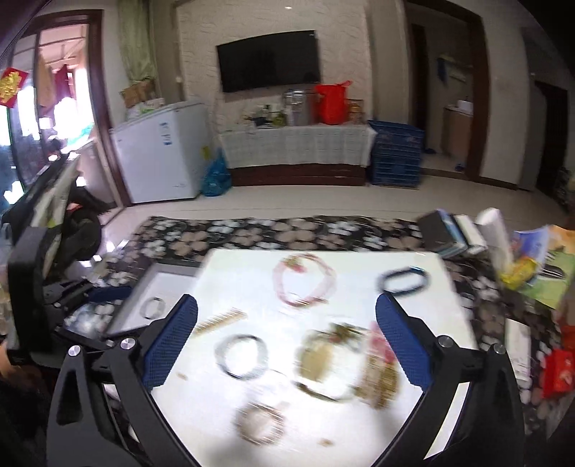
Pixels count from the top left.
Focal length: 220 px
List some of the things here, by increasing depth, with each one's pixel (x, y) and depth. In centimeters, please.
1. silver bracelet: [261, 367]; 17.6 cm
2. beige comb: [234, 315]; 22.8 cm
3. dark blue bracelet: [382, 279]; 24.7 cm
4. pink necklace: [294, 262]; 28.5 cm
5. silver bracelet: [160, 307]; 35.0 cm
6. book: [441, 235]; 39.4 cm
7. red plastic bag: [333, 110]; 138.4 cm
8. blue plastic crate: [394, 134]; 139.8 cm
9. black flat-screen television: [290, 58]; 141.6 cm
10. white chest freezer: [162, 153]; 151.4 cm
11. blue plastic crate: [393, 170]; 157.0 cm

